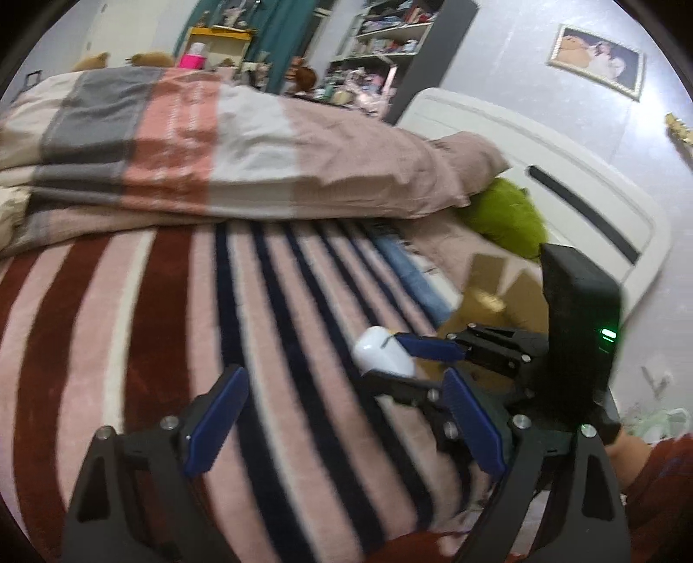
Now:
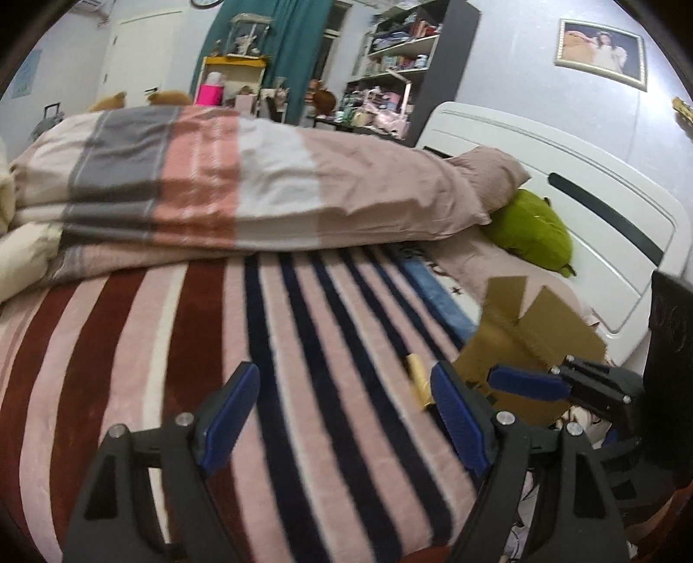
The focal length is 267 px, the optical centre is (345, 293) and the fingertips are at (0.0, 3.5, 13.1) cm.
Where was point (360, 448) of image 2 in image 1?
[337, 428]
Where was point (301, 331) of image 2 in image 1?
[272, 301]
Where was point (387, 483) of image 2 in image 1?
[368, 467]
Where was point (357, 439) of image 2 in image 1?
[334, 418]
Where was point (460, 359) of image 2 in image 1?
[439, 335]
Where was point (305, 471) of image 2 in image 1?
[279, 453]
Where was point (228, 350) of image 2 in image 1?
[194, 318]
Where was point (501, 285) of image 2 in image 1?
[485, 263]
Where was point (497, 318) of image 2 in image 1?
[479, 298]
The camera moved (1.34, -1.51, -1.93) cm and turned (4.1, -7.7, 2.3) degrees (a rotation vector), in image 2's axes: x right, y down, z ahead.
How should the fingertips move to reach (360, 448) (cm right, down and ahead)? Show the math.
In image 1: (337, 428)
Lens distortion: too large to triangulate
Estimated depth ~ 25.2 cm
Right of the camera ~ 1.6 cm
Down from the camera ~ 16.8 cm
From the fingertips = (right, down, depth) - fingertips = (1.6, 16.8, 25.2) - (0.0, 3.5, 13.1) = (1.6, 13.3, 12.1) cm
Between the fingers? no
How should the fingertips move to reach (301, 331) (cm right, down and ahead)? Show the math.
In image 1: (272, 301)
Lens distortion: small
Corrected for the turn = (272, 301) rotated by (-4.1, 7.7, -2.3) degrees = (310, 322)
Disparity in x = 310 - 301 = 9 px, too small to triangulate
Estimated depth ~ 37.5 cm
Right of the camera = (x - centre x) * depth / focal length = (301 - 345) * 37.5 / 267 = -6.2 cm
Down from the camera = (y - centre y) * depth / focal length = (331 - 293) * 37.5 / 267 = 5.3 cm
From the fingertips = (right, down, depth) - fingertips = (-6.2, 5.3, 37.5) - (0.0, 3.5, 13.1) = (-6.2, 1.8, 24.4) cm
Between the fingers? no
